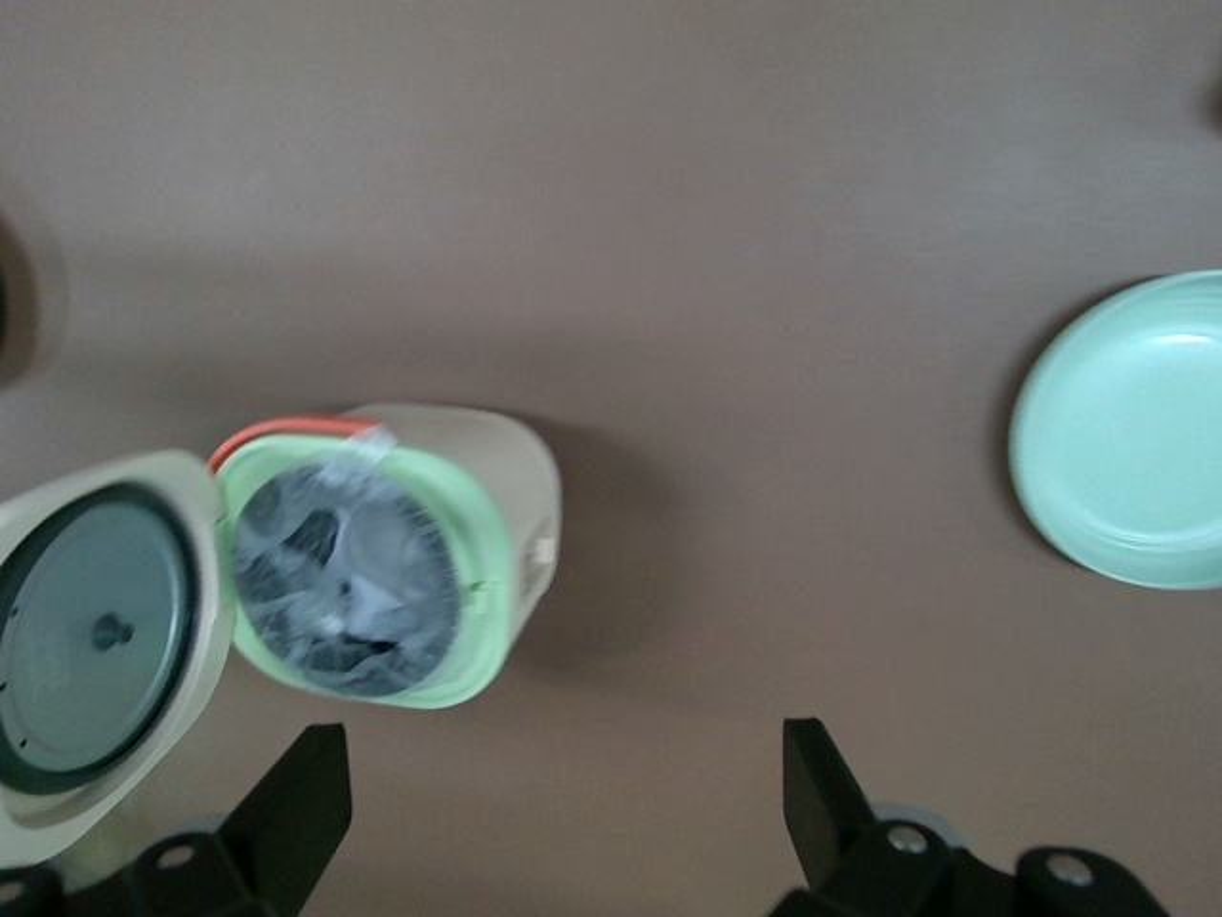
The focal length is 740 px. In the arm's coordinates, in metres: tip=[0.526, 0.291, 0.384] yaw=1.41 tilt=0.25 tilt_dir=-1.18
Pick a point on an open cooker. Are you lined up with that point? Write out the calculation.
Open cooker: pixel (373, 564)
Spot straight below the gripper: (723, 396)
Offset right in the image ≈ -0.171 m
Offset up in the image ≈ -0.061 m
Image right, in the arm's axes = (cos(yaw), sin(yaw)) = (cos(1.41), sin(1.41)) = (0.160, 0.987)
Image up, in the arm's axes = (-sin(yaw), cos(yaw)) = (-0.987, 0.160)
Move = offset right · image right + offset up · image up = -0.171 · (0.160, 0.987) + (-0.061) · (-0.987, 0.160) = (0.033, -0.179) m
Goal = tip + move = (0.526, 0.291) + (0.033, -0.179) = (0.559, 0.112) m
Length of the move = √(0.033² + (-0.179)²) = 0.182 m
Lined up (within 0.02 m)? 0.182 ≥ 0.02, so no
